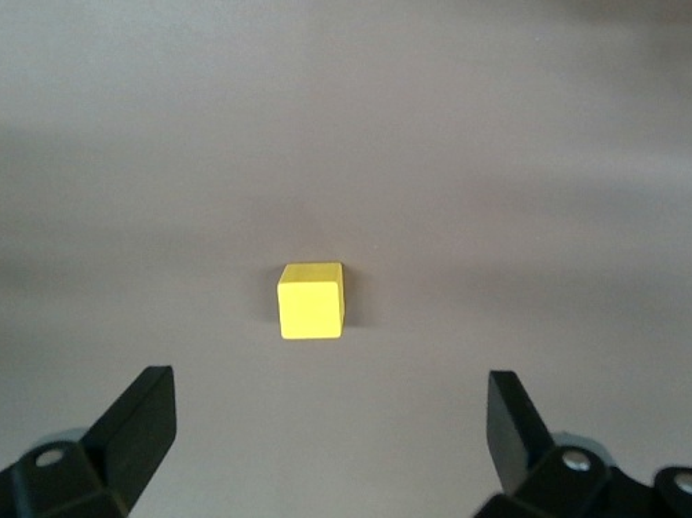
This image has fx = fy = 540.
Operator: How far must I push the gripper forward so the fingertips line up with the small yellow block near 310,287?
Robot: Looks like 26.3 centimetres.
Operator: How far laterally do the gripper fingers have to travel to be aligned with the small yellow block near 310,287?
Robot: 3.6 centimetres left, more or less.
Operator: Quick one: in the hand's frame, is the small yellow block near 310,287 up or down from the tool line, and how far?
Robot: It's 5.0 centimetres down in the gripper's frame.
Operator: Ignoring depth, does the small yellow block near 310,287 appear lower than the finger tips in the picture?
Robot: No.
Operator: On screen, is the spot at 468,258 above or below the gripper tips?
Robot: The spot at 468,258 appears above the gripper tips in the photo.
